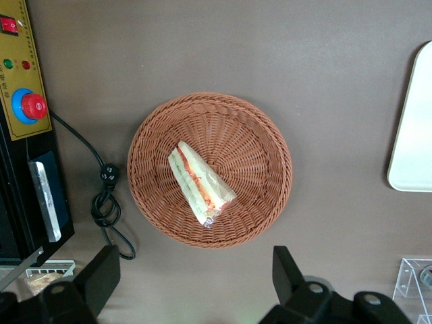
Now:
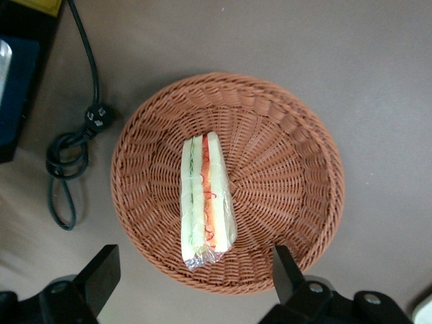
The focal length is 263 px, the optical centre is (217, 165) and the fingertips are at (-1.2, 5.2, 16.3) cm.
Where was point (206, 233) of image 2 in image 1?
[206, 202]
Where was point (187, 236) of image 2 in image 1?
[196, 209]
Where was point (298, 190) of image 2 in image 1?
[256, 145]
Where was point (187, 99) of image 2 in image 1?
[153, 131]
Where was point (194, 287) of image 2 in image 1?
[229, 245]
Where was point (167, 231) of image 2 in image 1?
[193, 221]
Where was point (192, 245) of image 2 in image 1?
[201, 213]
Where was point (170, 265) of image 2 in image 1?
[207, 240]
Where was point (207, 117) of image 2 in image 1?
[173, 134]
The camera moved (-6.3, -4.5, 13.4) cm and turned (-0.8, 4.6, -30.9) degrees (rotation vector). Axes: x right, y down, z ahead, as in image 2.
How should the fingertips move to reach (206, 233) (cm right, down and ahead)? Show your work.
In image 1: (206, 202)
Lens distortion: small
With the camera's turn undone = (206, 202) rotated by (0.8, -4.6, 30.9) degrees = (169, 182)
Disparity in y = 182 - 233 = -51 px
Pixels from centre = 182 - 165 = 17 px
Depth = (focal length * move down - pixels from centre * move ahead) / disparity = (263 * (-4.5) - 17 * 13.4) / (-51) = (-1183.5 - 227.8) / (-51) = -1411.3 / (-51) = 27.7 cm
Right of the camera = (x - centre x) * depth / focal length = (206 - 217) * 27.7 / 263 = -1.2 cm
Down from the camera = (y - centre y) * depth / focal length = (233 - 165) * 27.7 / 263 = 7.2 cm
From the fingertips = (right, down, depth) - fingertips = (-1.2, 7.2, 27.7) - (-1.2, 5.2, 16.3) = (0.0, 2.0, 11.4) cm
Between the fingers? no
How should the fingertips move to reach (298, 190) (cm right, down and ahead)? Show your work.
In image 1: (256, 145)
Lens distortion: small
With the camera's turn undone = (256, 145) rotated by (0.8, -4.6, 30.9) degrees = (241, 159)
Disparity in x = 241 - 298 = -57 px
Pixels from centre = 241 - 217 = 24 px
Depth = (focal length * move right - pixels from centre * move ahead) / disparity = (263 * (-6.3) - 24 * 13.4) / (-57) = (-1656.9 - 321.6) / (-57) = -1978.5 / (-57) = 34.7 cm
Right of the camera = (x - centre x) * depth / focal length = (298 - 217) * 34.7 / 263 = 10.7 cm
Down from the camera = (y - centre y) * depth / focal length = (190 - 165) * 34.7 / 263 = 3.3 cm
From the fingertips = (right, down, depth) - fingertips = (10.7, 3.3, 34.7) - (-1.2, 5.2, 16.3) = (11.9, -1.9, 18.4) cm
Between the fingers? no
